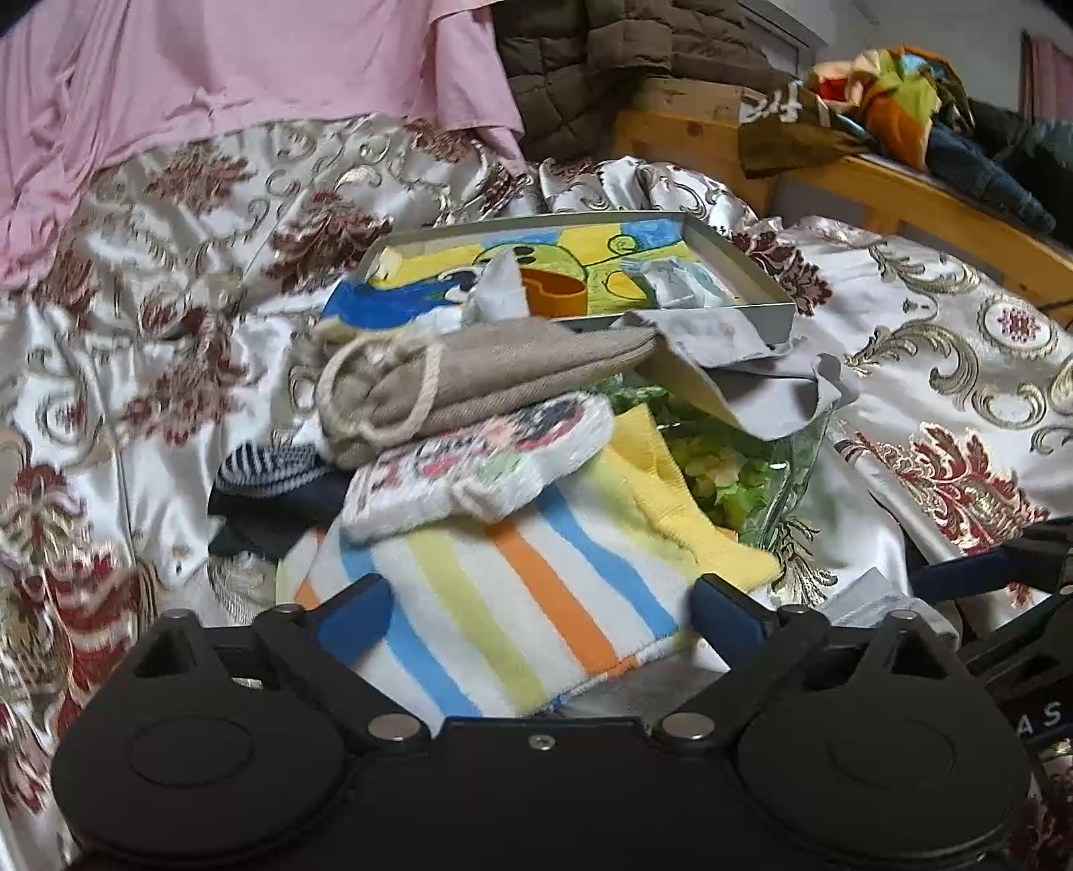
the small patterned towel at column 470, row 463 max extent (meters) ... 0.097
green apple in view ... No.
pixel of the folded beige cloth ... column 481, row 375
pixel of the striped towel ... column 510, row 602
